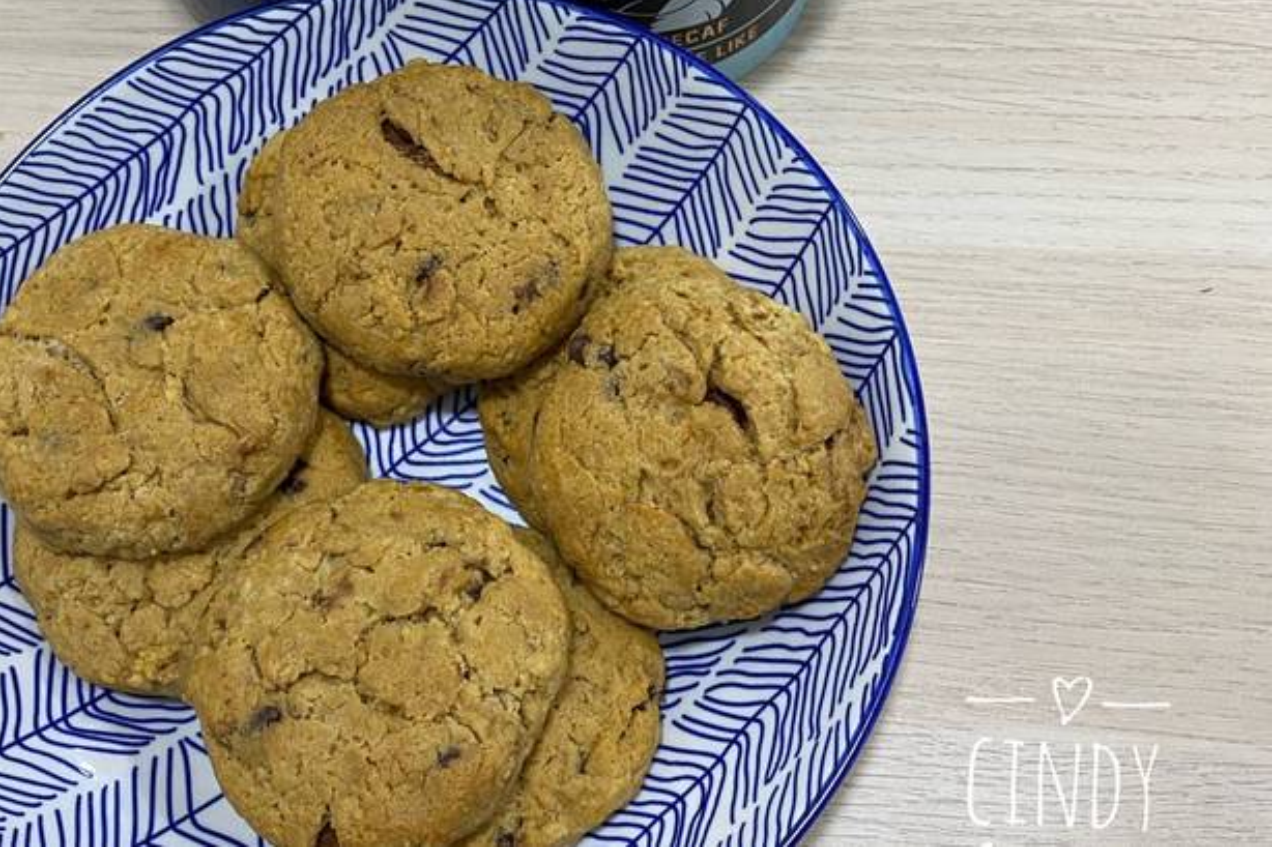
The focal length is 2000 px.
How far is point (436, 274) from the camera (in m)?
0.43
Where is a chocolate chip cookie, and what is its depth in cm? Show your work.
Pixel: (697, 448)
Opposite edges: (622, 257), (763, 609)
Size in the image = sqrt((763 - 622)^2 + (609 - 257)^2) = 379 px
Actual size ≈ 8.1 cm
Depth = focal length * actual size / size in the image = 2000 * 8.1 / 379 = 42.7 cm
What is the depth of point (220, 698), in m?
0.42
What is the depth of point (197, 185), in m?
0.49
